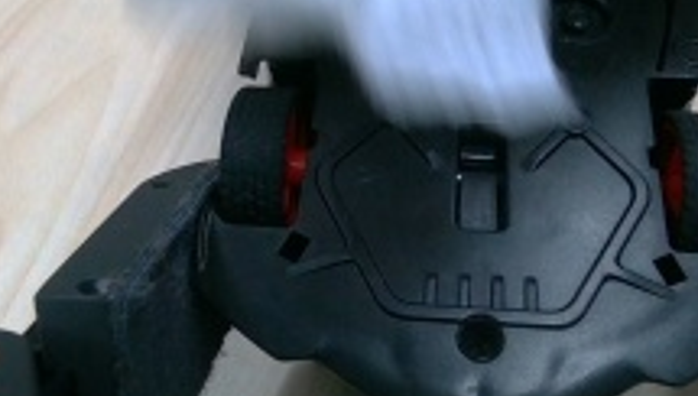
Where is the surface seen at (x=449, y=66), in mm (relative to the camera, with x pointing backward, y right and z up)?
(-76, 11, 14)

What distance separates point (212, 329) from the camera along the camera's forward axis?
0.087 m

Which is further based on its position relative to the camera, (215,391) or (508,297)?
(215,391)

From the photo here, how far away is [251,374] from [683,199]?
73 millimetres

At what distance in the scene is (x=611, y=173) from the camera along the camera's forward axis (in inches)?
3.07

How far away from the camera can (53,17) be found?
17.0cm

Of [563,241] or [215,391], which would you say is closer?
[563,241]

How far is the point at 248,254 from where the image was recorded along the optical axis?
7.9cm

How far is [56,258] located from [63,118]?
3.3 centimetres

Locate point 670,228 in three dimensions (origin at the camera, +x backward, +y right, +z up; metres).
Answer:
(-0.079, 0.037, -0.004)

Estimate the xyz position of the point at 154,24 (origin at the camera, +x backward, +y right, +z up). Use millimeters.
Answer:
(-162, -44, 40)

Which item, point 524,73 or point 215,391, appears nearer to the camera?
point 524,73

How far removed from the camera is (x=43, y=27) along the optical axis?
0.169 m

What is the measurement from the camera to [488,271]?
0.074 metres

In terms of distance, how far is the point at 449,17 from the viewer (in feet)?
0.244

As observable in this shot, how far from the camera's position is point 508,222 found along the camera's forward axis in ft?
0.251

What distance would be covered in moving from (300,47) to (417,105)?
0.018 metres

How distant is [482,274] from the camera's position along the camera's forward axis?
7.4 centimetres

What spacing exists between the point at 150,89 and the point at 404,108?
88mm
